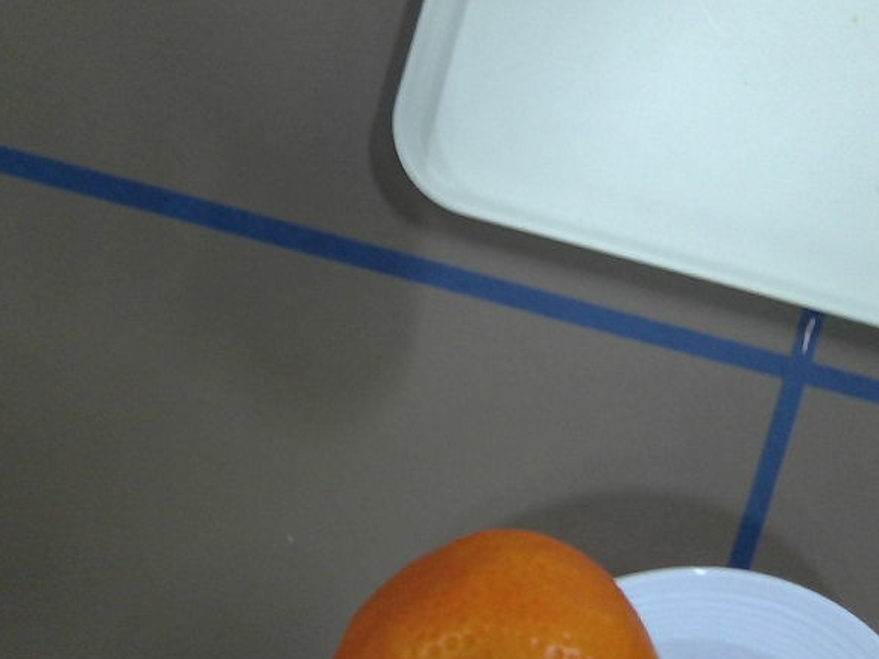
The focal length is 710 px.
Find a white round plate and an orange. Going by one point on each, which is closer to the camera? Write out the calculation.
White round plate: at (738, 633), depth ≈ 26.5 cm
Orange: at (506, 617), depth ≈ 13.9 cm
Comparison: 13.9 < 26.5
Closer to the camera: orange
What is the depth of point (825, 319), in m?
0.292
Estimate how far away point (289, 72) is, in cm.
26.6
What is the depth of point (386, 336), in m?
0.275
